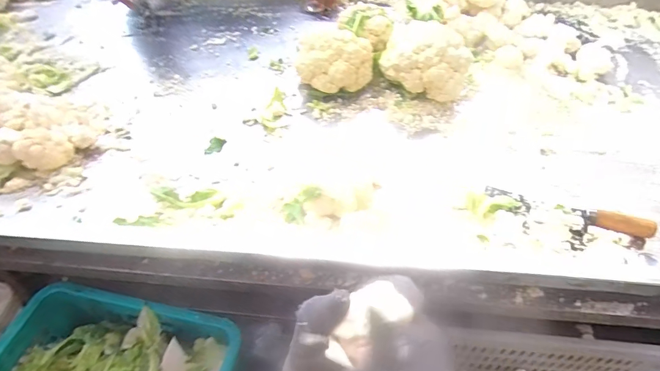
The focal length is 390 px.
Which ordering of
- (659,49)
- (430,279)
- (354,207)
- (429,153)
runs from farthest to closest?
(659,49)
(429,153)
(354,207)
(430,279)

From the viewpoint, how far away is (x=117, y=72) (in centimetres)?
94.7

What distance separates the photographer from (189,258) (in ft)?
1.884

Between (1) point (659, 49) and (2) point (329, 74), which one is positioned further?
(1) point (659, 49)

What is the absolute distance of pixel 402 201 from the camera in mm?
659

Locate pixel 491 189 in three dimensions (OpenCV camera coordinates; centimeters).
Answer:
(28.9, 0.7, 70.6)

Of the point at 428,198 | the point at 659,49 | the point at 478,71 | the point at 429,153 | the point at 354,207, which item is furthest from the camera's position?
the point at 659,49

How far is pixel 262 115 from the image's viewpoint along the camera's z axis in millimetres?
844

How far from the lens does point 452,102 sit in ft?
2.914

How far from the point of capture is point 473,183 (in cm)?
71.5

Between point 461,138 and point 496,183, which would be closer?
point 496,183

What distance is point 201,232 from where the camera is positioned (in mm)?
597

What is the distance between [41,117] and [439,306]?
0.760m

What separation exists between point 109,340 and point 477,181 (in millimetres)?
686

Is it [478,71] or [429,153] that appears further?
[478,71]

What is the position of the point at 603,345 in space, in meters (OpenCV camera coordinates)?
(0.452, 0.264, 0.650)

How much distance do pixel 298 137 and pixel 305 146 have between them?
32 millimetres

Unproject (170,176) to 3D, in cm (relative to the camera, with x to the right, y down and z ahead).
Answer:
(-28.8, -1.7, 71.0)

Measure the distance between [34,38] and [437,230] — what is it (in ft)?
3.683

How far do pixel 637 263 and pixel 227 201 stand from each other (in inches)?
25.22

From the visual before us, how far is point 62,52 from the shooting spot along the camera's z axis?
3.227 ft

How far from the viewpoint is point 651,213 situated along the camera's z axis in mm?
685

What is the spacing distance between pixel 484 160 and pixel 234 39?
729 millimetres
